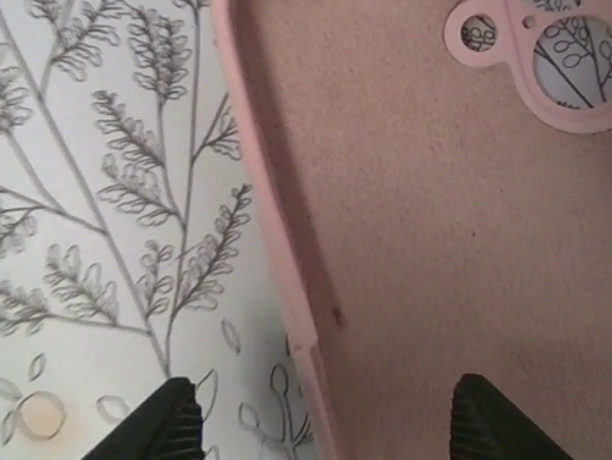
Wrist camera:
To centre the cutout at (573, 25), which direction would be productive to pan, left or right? right
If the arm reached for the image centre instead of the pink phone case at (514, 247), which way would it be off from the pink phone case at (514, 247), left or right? left
